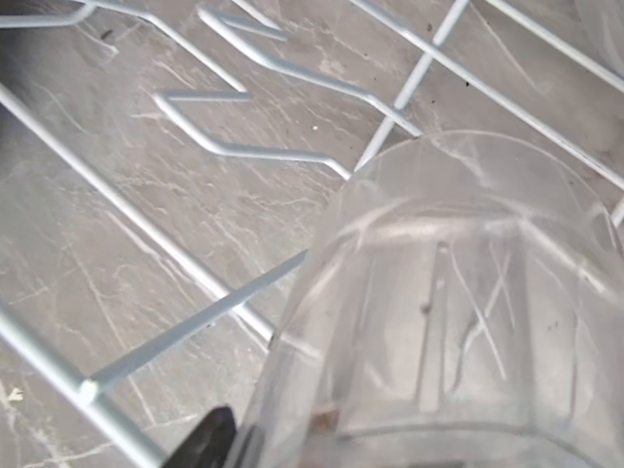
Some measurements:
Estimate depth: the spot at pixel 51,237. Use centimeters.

I'd estimate 30.4 cm.

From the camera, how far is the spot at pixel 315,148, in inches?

9.6 in from the camera.

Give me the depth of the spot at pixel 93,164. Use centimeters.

28.9 cm.

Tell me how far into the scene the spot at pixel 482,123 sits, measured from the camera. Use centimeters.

21.3 cm from the camera.

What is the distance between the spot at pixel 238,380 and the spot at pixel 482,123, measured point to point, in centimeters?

Best guess: 14.3 cm.

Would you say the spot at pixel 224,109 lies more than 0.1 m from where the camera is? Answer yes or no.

yes

